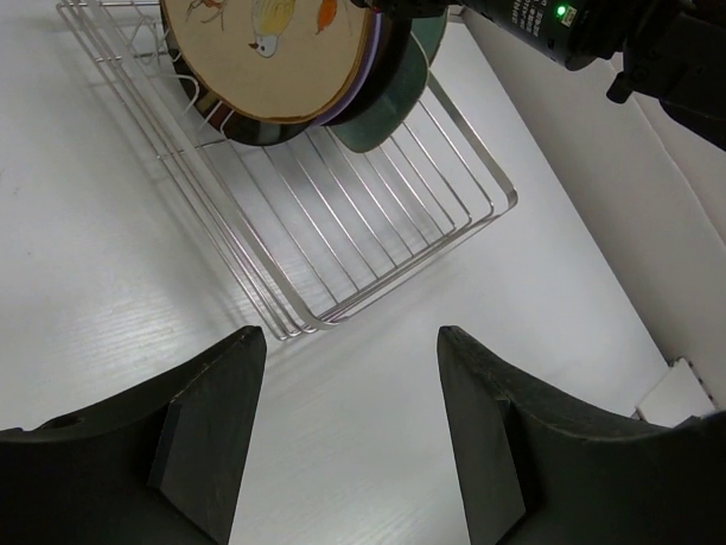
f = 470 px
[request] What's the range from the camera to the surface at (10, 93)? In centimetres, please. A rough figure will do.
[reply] 38 centimetres
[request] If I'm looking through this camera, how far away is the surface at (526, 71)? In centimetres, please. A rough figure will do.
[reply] 84 centimetres
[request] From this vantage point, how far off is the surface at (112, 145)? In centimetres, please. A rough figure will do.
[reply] 41 centimetres
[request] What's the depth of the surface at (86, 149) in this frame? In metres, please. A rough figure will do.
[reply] 0.40 metres
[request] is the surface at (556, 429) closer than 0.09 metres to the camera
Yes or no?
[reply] yes
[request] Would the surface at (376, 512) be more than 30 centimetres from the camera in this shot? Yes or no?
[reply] yes
